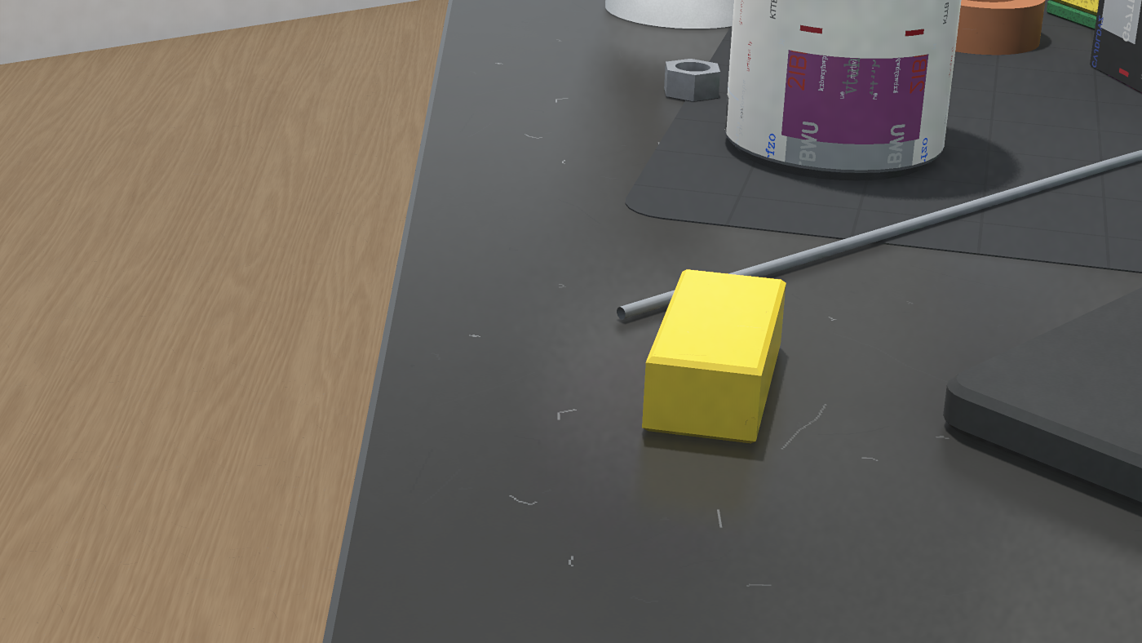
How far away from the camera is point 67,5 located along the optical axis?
374.8 cm

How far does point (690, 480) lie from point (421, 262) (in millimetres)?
147

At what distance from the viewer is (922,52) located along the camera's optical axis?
635mm

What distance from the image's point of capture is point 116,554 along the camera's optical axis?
2.062 m

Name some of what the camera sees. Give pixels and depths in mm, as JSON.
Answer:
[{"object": "block", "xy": [714, 356], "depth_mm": 466}]

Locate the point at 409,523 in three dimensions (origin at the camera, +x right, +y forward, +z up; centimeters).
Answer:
(-3.5, 42.7, -4.3)

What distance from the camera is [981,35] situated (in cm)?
79.9

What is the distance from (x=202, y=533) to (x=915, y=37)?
62.66 inches

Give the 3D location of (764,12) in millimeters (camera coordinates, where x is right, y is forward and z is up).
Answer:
(62, 638, 99)

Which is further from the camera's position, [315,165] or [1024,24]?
[315,165]

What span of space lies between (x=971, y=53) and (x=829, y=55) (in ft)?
0.630

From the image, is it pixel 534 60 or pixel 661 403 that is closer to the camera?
pixel 661 403

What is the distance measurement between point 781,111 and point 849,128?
23mm

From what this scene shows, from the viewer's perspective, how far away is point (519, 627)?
0.390 m

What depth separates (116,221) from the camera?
296.2 centimetres

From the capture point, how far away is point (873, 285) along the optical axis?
1.857ft

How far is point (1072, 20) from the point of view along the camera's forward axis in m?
0.856

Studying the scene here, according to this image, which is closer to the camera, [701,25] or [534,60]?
[534,60]
